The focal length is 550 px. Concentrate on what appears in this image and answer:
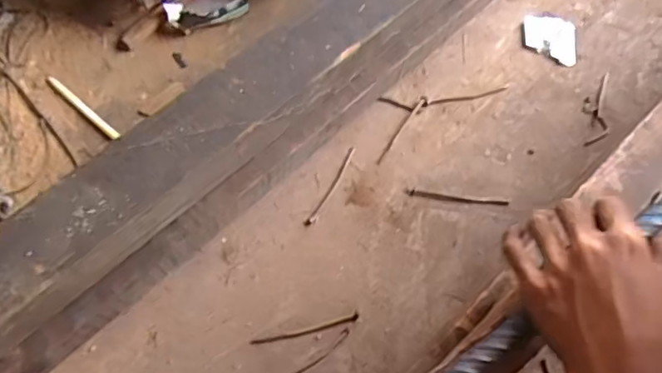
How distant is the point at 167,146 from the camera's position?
467mm

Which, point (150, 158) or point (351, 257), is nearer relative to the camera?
point (150, 158)

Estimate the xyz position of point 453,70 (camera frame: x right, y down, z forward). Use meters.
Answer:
(0.145, -0.137, 0.647)

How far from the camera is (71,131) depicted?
23.47 inches

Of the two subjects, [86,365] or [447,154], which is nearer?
[86,365]

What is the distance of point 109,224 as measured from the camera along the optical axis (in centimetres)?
44.1

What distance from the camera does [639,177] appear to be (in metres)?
0.48

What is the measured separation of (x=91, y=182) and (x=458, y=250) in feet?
1.15

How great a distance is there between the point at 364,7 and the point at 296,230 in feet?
0.76

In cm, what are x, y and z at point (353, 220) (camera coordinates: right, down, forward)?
(2.4, 3.5, 56.5)

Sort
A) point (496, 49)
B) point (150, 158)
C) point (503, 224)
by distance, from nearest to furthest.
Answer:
1. point (150, 158)
2. point (503, 224)
3. point (496, 49)

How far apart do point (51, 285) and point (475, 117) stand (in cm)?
45.4

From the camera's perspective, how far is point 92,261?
438 mm

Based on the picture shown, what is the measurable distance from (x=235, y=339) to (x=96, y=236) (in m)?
0.16

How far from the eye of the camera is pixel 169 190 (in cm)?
46.0

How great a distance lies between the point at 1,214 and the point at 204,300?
0.21 meters

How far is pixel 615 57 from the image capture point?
663 mm

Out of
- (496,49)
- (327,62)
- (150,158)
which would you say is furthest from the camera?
(496,49)

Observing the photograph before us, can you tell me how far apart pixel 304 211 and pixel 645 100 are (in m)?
0.42

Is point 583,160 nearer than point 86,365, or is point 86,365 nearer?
point 86,365

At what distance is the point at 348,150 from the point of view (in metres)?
0.60

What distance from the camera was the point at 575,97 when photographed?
635mm

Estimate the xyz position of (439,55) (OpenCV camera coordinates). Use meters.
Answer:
(0.129, -0.156, 0.655)
